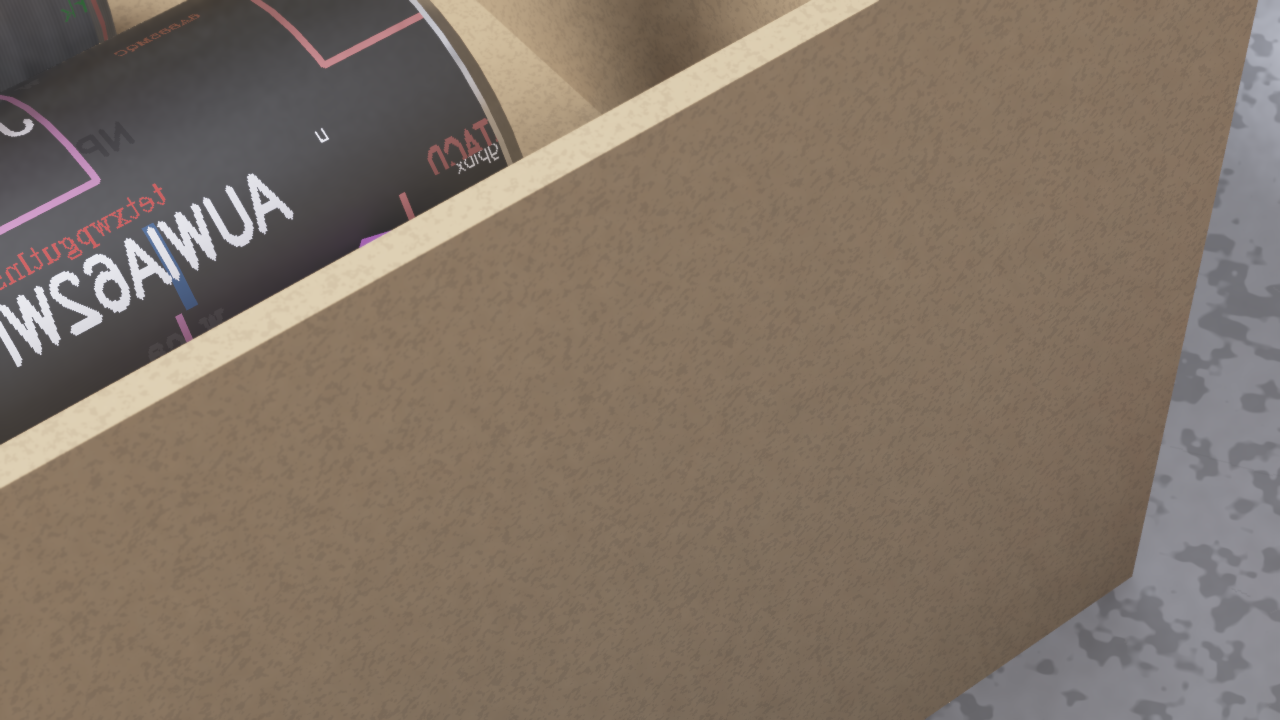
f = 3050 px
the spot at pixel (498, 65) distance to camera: 0.58m
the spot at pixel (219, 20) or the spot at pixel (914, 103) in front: The spot at pixel (914, 103)
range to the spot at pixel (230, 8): 0.49m
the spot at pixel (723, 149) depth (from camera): 0.35m
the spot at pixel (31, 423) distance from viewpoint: 0.45m
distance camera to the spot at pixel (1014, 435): 0.45m
